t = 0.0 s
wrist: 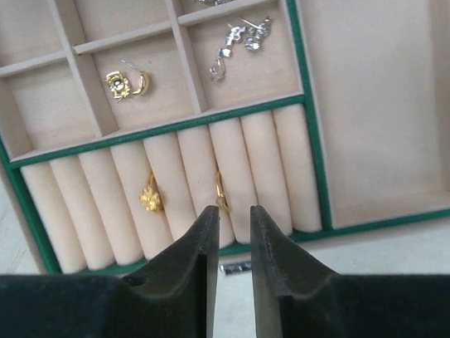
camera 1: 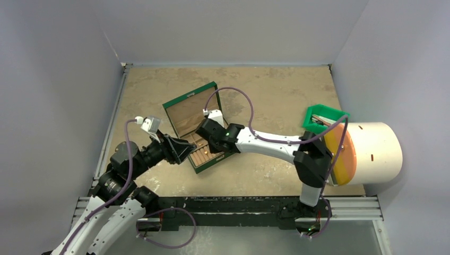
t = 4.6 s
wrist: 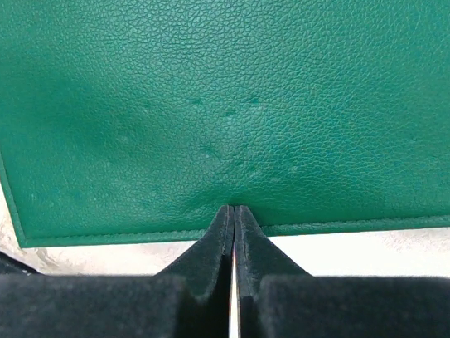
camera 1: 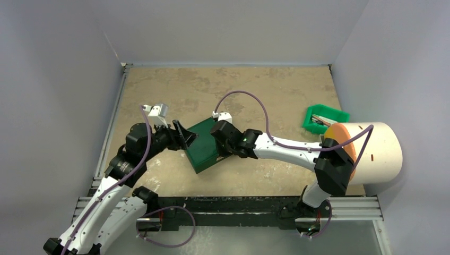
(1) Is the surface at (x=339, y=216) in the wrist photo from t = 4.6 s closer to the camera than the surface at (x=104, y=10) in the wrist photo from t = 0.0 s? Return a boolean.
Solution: true
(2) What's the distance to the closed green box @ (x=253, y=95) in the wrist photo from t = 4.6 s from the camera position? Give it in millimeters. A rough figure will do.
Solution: approx. 136 millimeters
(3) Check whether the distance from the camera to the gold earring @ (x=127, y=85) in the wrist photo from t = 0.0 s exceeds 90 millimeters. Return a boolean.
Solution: true
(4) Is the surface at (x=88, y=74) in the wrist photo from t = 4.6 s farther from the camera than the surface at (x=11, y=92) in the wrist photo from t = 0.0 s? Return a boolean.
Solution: false
